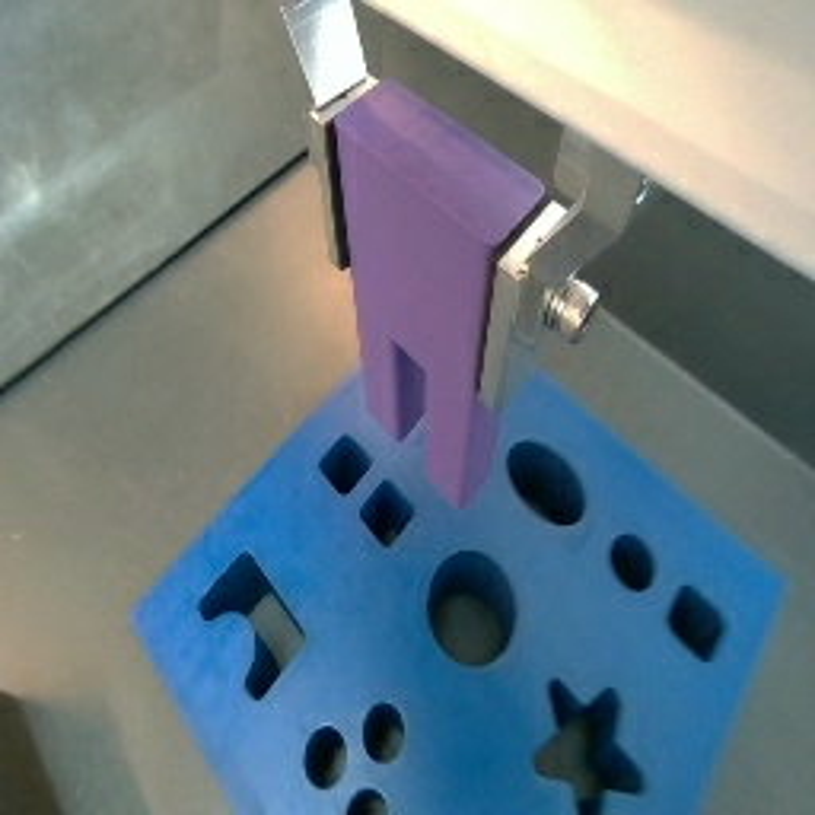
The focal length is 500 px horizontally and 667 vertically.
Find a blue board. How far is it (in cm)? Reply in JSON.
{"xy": [342, 638], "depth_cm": 23.6}
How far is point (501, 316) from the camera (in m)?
0.116
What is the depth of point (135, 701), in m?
0.274
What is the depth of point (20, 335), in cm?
37.4
